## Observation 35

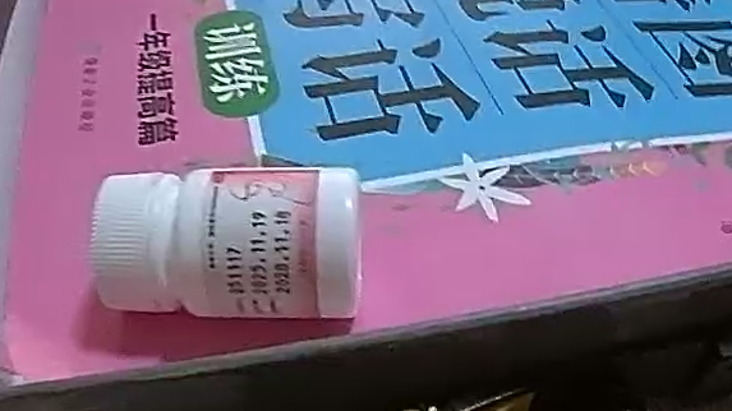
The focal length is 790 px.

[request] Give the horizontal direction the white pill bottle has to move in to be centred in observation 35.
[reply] Right.
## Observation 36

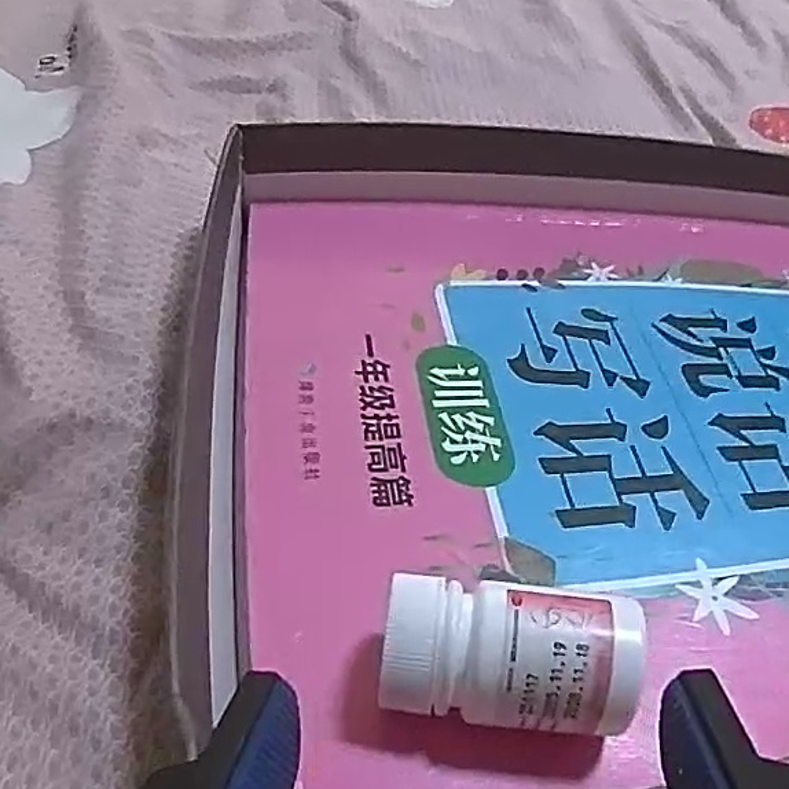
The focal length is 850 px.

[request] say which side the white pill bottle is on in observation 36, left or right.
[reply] Right.
